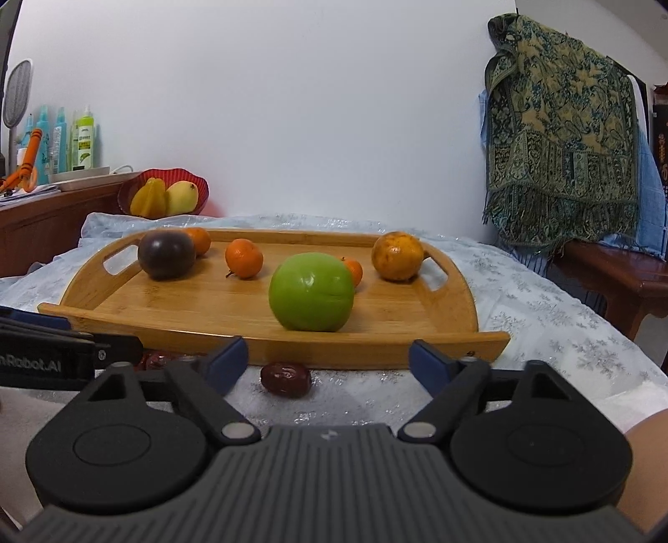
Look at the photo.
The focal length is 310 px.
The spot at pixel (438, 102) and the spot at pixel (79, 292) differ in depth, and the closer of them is the spot at pixel (79, 292).
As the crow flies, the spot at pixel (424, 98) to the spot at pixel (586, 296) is 59.5 cm.
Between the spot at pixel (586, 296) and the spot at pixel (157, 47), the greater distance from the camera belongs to the spot at pixel (157, 47).
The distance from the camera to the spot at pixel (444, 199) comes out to 74.3 cm.
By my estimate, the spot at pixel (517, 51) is 53.9 cm from the camera.
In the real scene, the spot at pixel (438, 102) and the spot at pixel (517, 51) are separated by 28.1 cm, point to point.
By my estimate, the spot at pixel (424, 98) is 66.3 cm from the camera.
